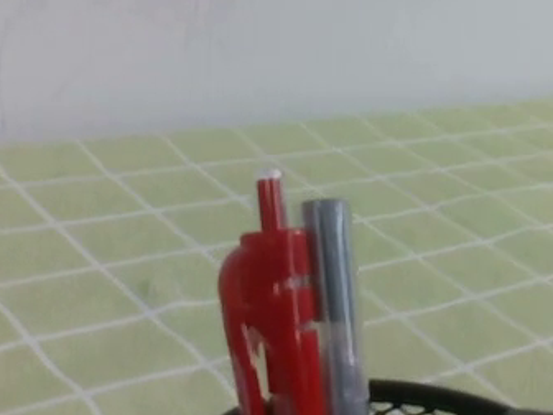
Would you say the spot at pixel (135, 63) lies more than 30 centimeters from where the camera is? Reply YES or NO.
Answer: YES
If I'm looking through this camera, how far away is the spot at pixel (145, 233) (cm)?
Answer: 45.0 centimeters
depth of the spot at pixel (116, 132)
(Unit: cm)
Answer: 55.6 centimeters
